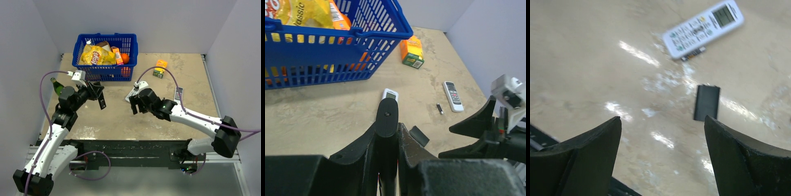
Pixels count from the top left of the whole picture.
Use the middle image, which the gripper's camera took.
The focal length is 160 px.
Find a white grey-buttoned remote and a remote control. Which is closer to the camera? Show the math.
White grey-buttoned remote: at (453, 95), depth ≈ 62.5 cm
Remote control: at (390, 94), depth ≈ 48.0 cm
Depths: 48.0 < 62.5
Answer: remote control
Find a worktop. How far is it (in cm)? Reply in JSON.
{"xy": [326, 119], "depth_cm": 38.1}
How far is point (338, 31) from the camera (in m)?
0.264
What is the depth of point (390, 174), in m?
0.112
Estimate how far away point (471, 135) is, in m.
0.340
